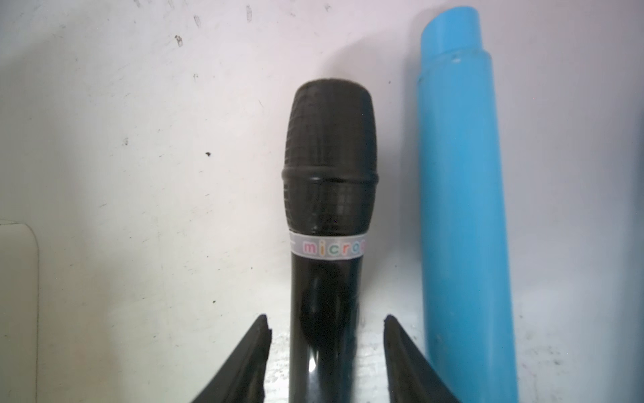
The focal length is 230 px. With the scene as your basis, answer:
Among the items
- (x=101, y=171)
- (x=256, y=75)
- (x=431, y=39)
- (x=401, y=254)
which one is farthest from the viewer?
(x=101, y=171)

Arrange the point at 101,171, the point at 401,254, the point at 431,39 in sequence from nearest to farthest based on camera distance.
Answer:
the point at 431,39 < the point at 401,254 < the point at 101,171

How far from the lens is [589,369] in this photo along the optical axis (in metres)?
0.104

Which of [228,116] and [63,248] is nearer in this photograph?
[228,116]

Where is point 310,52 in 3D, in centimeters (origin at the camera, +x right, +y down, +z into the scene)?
(-0.8, -8.1, 13.4)

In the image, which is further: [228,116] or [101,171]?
[101,171]

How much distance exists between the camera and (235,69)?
0.144 metres

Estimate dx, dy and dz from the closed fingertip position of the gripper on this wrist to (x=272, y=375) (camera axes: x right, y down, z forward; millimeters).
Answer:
(-32, 50, 43)

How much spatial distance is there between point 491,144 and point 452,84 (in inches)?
1.08

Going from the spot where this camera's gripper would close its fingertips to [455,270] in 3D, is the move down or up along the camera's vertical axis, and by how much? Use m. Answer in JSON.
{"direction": "up", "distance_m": 0.025}

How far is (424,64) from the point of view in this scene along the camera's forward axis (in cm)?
10.1

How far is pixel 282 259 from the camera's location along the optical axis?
137 millimetres

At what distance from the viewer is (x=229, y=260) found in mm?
144

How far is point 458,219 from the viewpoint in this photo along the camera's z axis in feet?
0.288

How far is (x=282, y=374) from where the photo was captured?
0.137m

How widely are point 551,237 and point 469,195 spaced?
5.8 cm

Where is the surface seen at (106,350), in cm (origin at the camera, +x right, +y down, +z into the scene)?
(-15.9, 10.2, 16.5)

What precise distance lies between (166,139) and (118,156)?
0.141ft

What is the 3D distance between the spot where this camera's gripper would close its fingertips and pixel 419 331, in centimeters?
5.7

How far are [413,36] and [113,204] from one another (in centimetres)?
22.3

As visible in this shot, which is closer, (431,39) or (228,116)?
(431,39)

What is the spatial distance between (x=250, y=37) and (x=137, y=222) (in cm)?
14.1

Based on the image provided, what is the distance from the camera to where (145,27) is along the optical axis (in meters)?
0.160

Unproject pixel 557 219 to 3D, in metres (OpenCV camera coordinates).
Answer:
(0.110, 0.009, 0.106)

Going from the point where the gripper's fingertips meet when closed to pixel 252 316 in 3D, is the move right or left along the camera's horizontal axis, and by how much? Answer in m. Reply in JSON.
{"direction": "left", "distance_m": 0.046}

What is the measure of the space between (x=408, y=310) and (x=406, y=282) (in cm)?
1.4

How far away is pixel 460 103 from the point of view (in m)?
0.090
